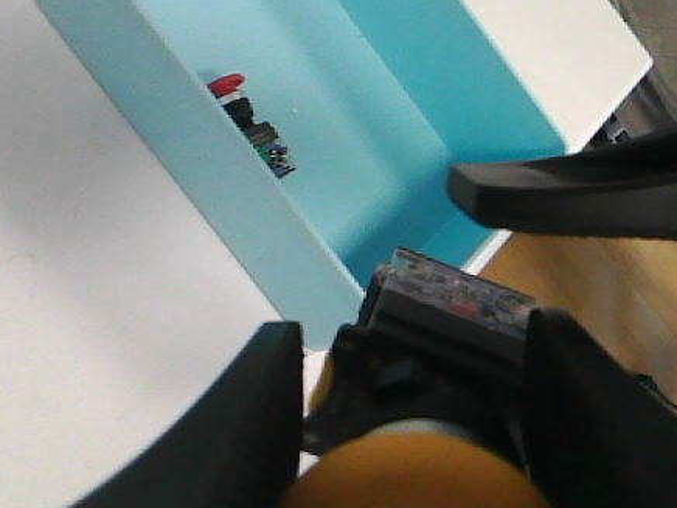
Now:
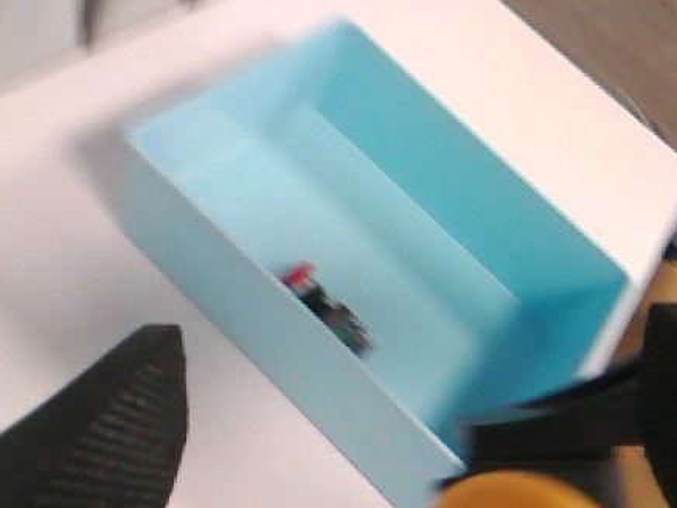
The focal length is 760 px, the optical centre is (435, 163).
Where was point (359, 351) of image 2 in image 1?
[278, 172]
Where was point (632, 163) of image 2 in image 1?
[591, 41]
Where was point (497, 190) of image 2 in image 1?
[450, 38]
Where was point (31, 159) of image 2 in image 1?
out of view
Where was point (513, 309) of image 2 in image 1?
[442, 161]
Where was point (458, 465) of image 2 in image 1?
[361, 302]
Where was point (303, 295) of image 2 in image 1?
[228, 107]
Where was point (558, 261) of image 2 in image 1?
[497, 122]
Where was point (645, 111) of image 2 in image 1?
out of view
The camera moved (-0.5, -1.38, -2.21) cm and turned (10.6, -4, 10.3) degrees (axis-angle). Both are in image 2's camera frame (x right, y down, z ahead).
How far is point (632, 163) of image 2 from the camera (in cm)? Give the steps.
Match in image 1: (591, 41)
Lens distortion: small
With the camera's turn undone = (591, 41) rotated by (-10.6, 4, -10.3) degrees = (632, 151)
Parallax in y = 151 − 163 = -12 px
Pixels from centre = 151 − 163 = -12 px
Depth = (focal length × move down − pixels from centre × move ahead) ÷ parallax = (760 × (-1.38) − (-12) × (-2.21)) ÷ (-12) = (-1048.8 − 26.52) ÷ (-12) = -1075.32 ÷ (-12) = 89.6 cm
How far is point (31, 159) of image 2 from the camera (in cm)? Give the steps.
Match in image 1: out of view, so can't triangulate
Estimated depth ≈ 54.6 cm
